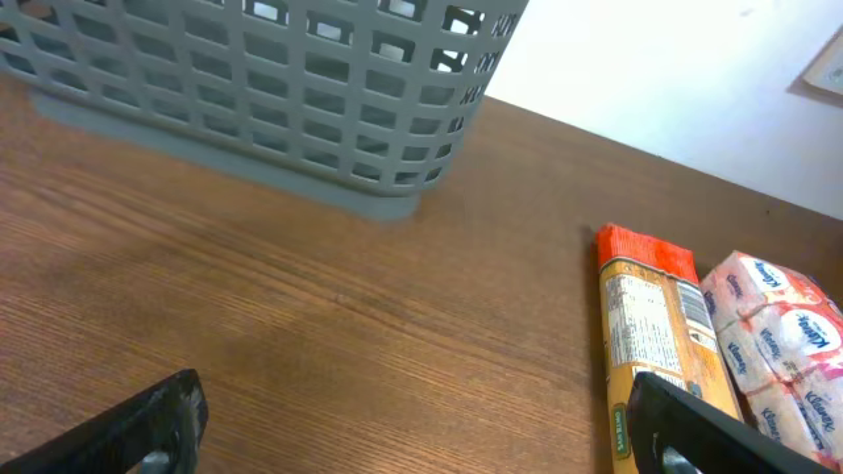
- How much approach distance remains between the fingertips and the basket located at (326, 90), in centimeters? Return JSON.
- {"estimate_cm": 19.3}
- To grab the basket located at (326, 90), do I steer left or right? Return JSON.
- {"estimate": "left"}
